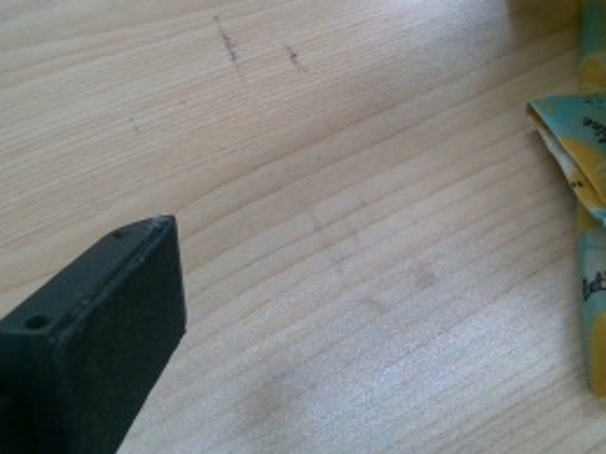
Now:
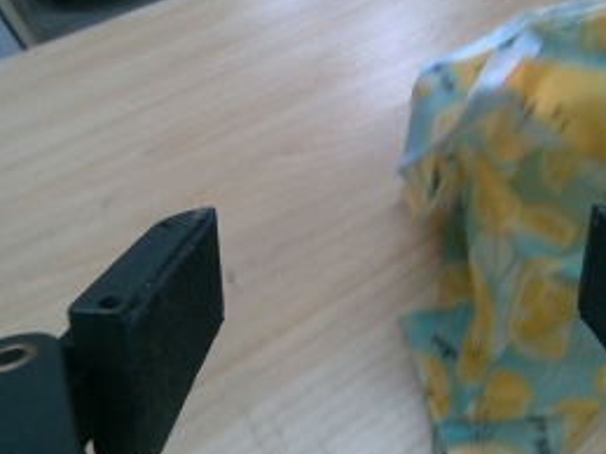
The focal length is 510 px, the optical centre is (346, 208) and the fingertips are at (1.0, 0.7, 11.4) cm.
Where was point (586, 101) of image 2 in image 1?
out of view
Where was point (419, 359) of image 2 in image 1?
[561, 149]
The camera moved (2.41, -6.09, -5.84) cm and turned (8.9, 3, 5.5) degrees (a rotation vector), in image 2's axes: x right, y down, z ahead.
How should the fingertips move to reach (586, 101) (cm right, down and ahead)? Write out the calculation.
In image 1: out of view, so can't triangulate
Estimated depth ≈ 16.2 cm
Right of the camera = (x − centre x) × depth / focal length = (586 − 346) × 16.2 / 510 = 7.6 cm
Down from the camera = (y − centre y) × depth / focal length = (101 − 208) × 16.2 / 510 = -3.4 cm
From the fingertips = (right, down, depth) − fingertips = (7.6, -3.4, 16.2) − (1.0, 0.7, 11.4) = (6.6, -4.1, 4.8) cm
Between the fingers? no
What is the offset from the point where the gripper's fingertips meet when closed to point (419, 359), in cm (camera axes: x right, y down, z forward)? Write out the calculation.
In image 1: (561, 149)
Lens distortion: small
Without the rotation = (561, 149) rotated by (-8.9, -3, -5.5) degrees = (526, 210)
Shift in y = 210 − 359 = -149 px
Pixels from centre = 210 − 208 = 2 px
Depth = (focal length × move down − pixels from centre × move ahead) / shift = (510 × (-6.09) − 2 × (-5.84)) / (-149) = (-3105.9 − (-11.68)) / (-149) = -3094.22 / (-149) = 20.8 cm
Right of the camera = (x − centre x) × depth / focal length = (419 − 346) × 20.8 / 510 = 3.0 cm
Down from the camera = (y − centre y) × depth / focal length = (359 − 208) × 20.8 / 510 = 6.2 cm
From the fingertips = (right, down, depth) − fingertips = (3.0, 6.2, 20.8) − (1.0, 0.7, 11.4) = (2.0, 5.5, 9.4) cm
Between the fingers? no
